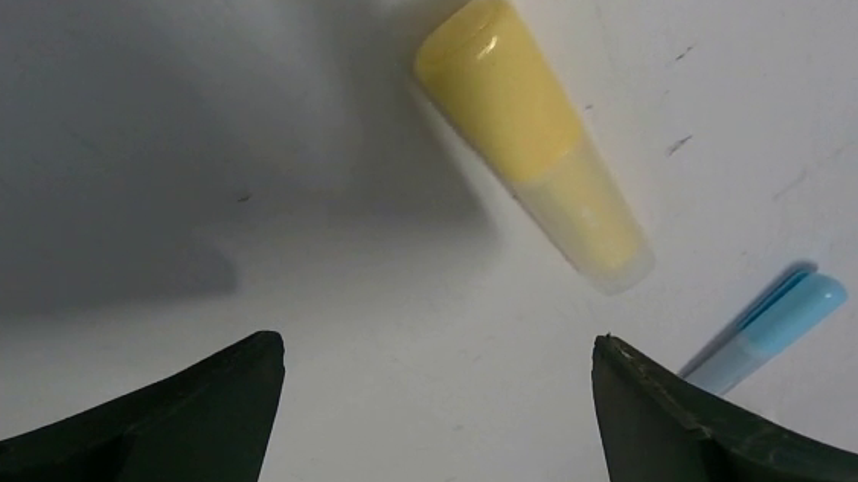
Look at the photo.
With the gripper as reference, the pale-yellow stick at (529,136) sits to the right.
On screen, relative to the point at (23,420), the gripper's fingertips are higher.
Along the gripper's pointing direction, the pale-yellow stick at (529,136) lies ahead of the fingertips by 3.1 cm.
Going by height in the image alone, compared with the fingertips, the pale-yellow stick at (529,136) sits higher.
